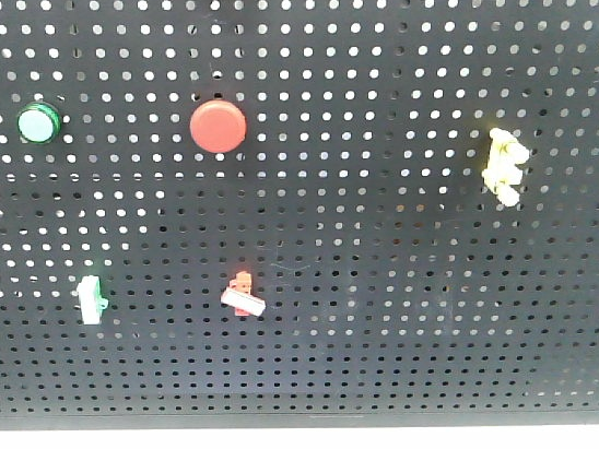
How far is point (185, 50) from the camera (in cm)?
36.9
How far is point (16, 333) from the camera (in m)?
0.480
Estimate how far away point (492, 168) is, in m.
0.399
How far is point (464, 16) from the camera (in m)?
0.365
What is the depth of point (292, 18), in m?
0.361
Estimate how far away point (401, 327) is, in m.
0.483
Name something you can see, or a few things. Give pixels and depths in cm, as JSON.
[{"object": "green white small knob", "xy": [93, 303], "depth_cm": 44.2}, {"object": "black perforated pegboard panel", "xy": [155, 175], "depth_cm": 41.0}, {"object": "green round push button", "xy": [38, 122], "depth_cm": 37.8}, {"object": "red white small knob", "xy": [238, 295], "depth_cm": 44.6}]
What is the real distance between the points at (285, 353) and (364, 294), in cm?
9.4
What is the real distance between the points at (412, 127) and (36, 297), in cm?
34.0
